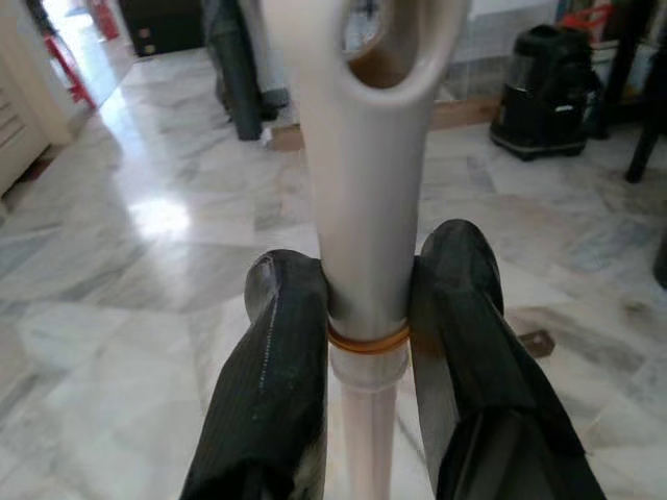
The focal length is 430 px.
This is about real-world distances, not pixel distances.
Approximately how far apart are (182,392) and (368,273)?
98.0 cm

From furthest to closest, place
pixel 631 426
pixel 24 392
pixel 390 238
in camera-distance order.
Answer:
pixel 24 392 > pixel 631 426 > pixel 390 238

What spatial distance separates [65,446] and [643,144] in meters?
1.756

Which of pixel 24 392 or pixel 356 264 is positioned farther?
pixel 24 392

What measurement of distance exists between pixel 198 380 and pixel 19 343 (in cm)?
53.9

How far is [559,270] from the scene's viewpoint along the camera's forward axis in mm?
1126

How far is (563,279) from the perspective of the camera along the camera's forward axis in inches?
43.20

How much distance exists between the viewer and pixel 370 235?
8.1 centimetres

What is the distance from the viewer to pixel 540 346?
91.2cm

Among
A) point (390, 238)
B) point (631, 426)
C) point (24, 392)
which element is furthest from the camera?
point (24, 392)

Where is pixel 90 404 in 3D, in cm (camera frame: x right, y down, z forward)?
(-55.2, 34.6, 94.2)

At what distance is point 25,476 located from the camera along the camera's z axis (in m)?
0.844

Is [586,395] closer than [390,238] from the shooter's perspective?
No

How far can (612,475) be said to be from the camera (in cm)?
76.5

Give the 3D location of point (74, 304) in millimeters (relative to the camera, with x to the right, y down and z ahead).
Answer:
(-750, 157, 1204)

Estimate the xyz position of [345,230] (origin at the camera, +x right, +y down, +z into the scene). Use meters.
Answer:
(0.001, -0.004, 0.081)

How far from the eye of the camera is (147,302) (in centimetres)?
117.9

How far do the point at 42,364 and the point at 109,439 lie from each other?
323mm

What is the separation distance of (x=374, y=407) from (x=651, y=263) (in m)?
1.280

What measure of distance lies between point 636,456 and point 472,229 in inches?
36.70

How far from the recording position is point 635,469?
771mm

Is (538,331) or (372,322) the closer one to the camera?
(372,322)

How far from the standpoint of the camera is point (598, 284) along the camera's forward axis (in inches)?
42.22
